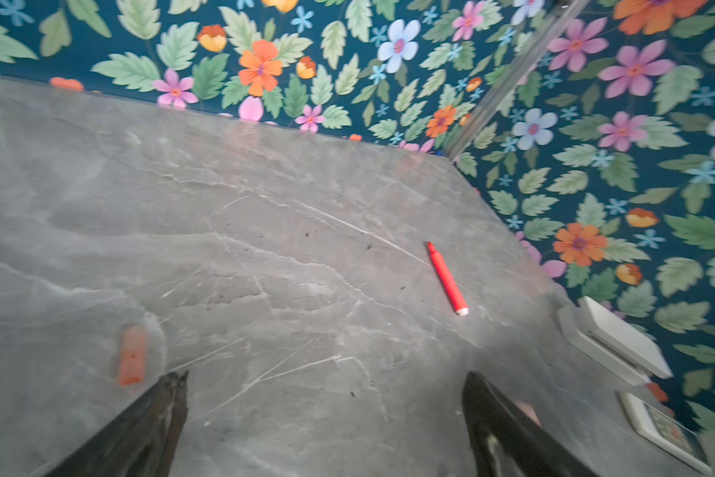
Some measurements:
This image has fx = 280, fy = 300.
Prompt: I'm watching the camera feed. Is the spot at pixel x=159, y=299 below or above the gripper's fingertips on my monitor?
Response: above

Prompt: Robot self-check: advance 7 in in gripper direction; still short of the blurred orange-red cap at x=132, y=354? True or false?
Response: false

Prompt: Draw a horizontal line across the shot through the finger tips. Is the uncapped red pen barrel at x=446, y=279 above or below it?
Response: above

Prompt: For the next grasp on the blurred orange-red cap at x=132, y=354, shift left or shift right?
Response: left

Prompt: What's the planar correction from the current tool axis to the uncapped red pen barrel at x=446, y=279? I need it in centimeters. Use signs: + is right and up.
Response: 18.8, -16.6

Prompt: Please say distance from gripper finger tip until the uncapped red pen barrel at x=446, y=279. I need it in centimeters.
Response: 37.9

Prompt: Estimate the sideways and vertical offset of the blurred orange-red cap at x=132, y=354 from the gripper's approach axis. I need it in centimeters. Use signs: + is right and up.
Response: -14.2, -8.7

